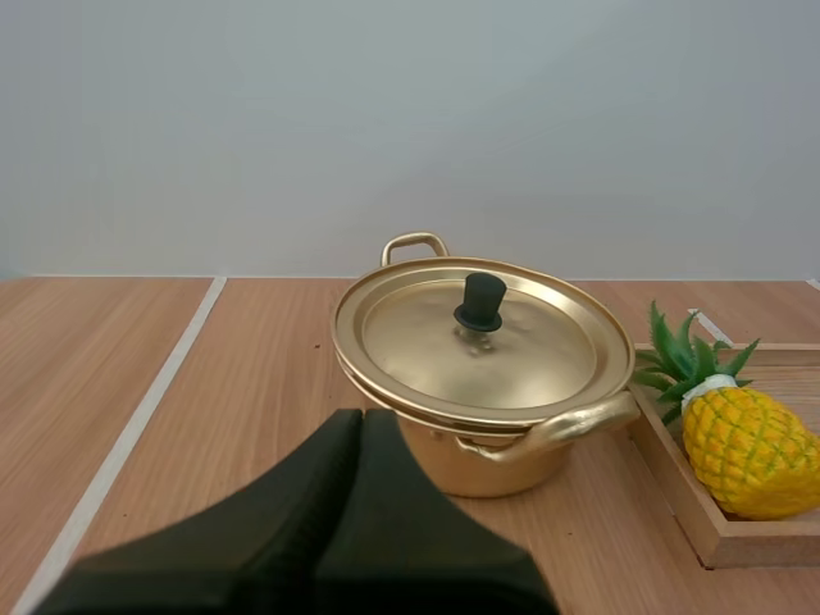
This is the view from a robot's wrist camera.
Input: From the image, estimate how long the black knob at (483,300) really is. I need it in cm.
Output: 3.2 centimeters.
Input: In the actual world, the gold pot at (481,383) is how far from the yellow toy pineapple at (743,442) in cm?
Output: 12.8 centimeters.
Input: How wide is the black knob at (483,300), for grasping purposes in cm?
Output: 2.1 centimeters.
